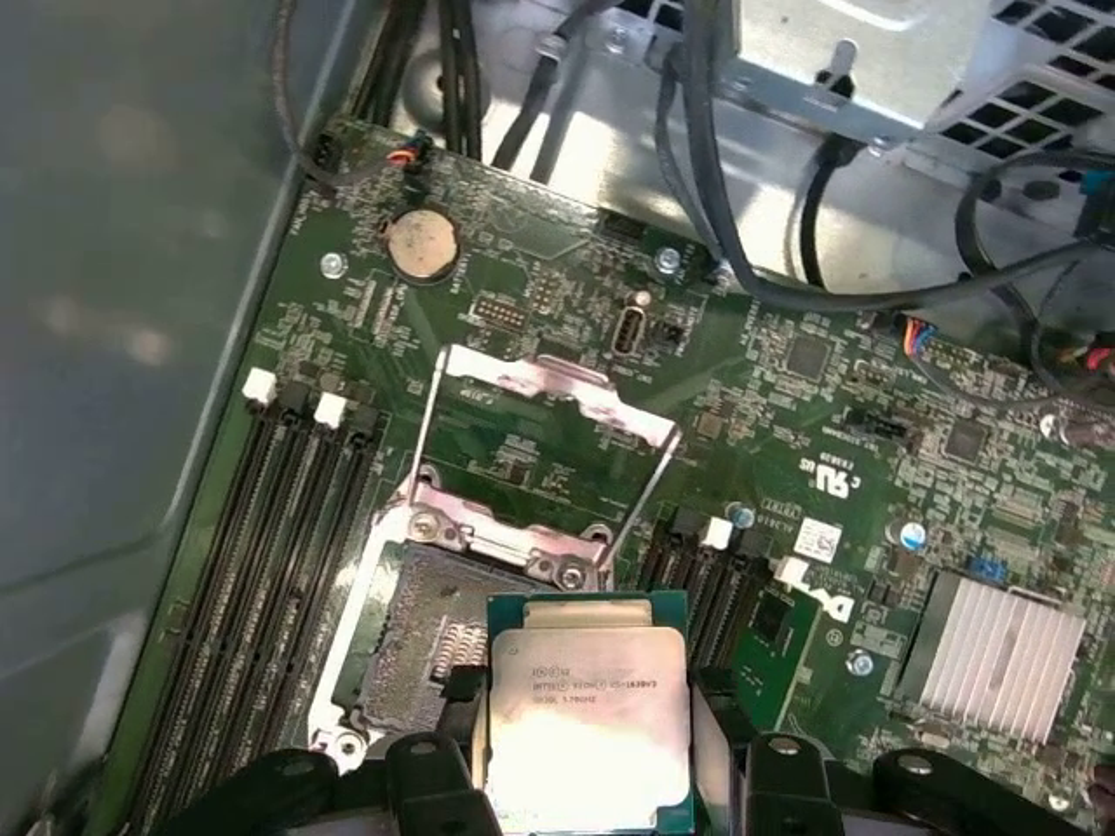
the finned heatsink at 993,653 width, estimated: 0.047 m
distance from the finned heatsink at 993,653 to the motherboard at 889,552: 0.042 m
